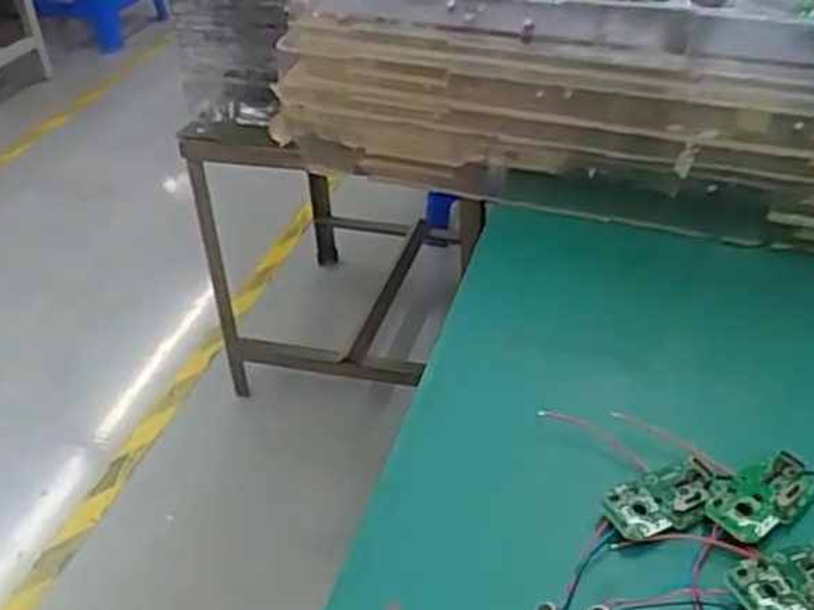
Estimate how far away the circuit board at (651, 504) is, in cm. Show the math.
Endpoints: (606, 519), (715, 476)
Physical size ≈ 3.5 cm
Size in the image = sqrt((715 - 606)^2 + (519 - 476)^2) = 117 px
Focal length ≈ 880 px
Depth = focal length * physical size / size in the image = 880 * 3.5 / 117 = 26.3 cm
